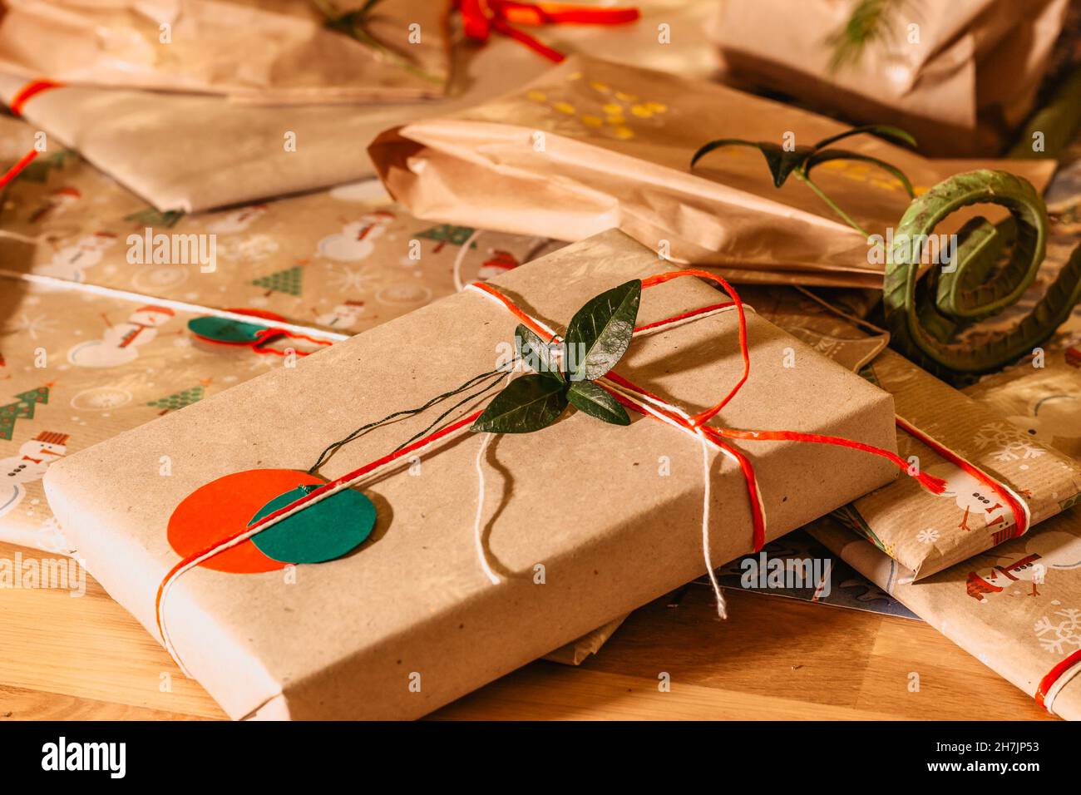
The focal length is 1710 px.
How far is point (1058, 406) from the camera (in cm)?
59.9
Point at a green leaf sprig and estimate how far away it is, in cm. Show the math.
Pixel: (816, 157)
Opposite edges: (693, 157), (914, 146)
Span in the image = sqrt((914 - 693)^2 + (157 - 146)^2) = 221 px
Actual span ≈ 8.0 cm
Distance from the camera = focal length * actual span / span in the image = 1710 * 8.0 / 221 = 61.9 cm
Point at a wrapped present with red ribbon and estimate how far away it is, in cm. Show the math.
Pixel: (467, 484)
Opposite edges: (104, 581), (863, 380)
Span in the image = sqrt((863 - 104)^2 + (581 - 380)^2) = 785 px
Actual span ≈ 23.0 cm
Distance from the camera = focal length * actual span / span in the image = 1710 * 23.0 / 785 = 50.1 cm
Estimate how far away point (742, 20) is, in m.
0.785
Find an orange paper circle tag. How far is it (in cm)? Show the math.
Pixel: (231, 517)
Opposite edges: (176, 553), (305, 471)
Span in the image = sqrt((305 - 176)^2 + (553 - 471)^2) = 153 px
Actual span ≈ 4.3 cm
Distance from the camera = focal length * actual span / span in the image = 1710 * 4.3 / 153 = 48.1 cm
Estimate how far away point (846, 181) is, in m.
0.661
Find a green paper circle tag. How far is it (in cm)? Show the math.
Pixel: (316, 527)
Opposite edges: (252, 540), (374, 514)
Span in the image = sqrt((374 - 252)^2 + (540 - 514)^2) = 125 px
Actual span ≈ 3.5 cm
Distance from the camera = focal length * actual span / span in the image = 1710 * 3.5 / 125 = 47.9 cm
